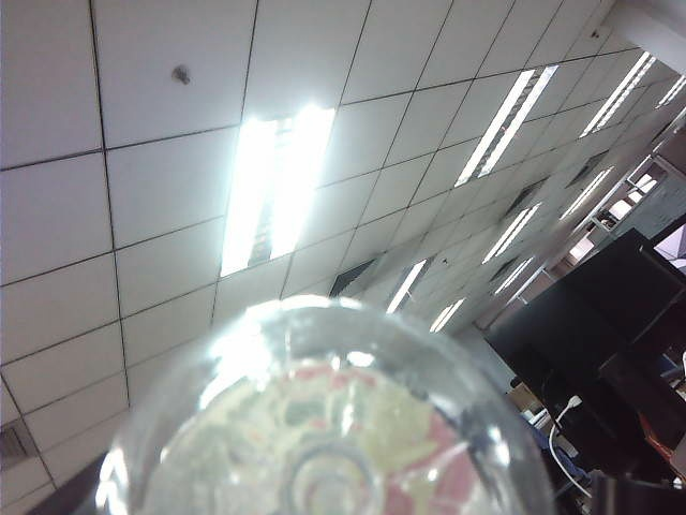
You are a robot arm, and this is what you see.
Operator: What's the depth of pixel (437, 32) in this frame, in m? Leave out the unit.
Robot: 2.64
Operator: Is pixel (92, 20) further back in the scene than pixel (76, 237)? (Y/N)
Robot: N
Operator: Which is nearer in depth, pixel (277, 79) or pixel (446, 45)?
Robot: pixel (277, 79)
Operator: Please estimate how far pixel (76, 237) lies from pixel (277, 79). Answer in m. Leave out the unit.
Robot: 1.15
Operator: distance camera pixel (104, 250)
Answer in m. Leave out the unit.
Robot: 2.35
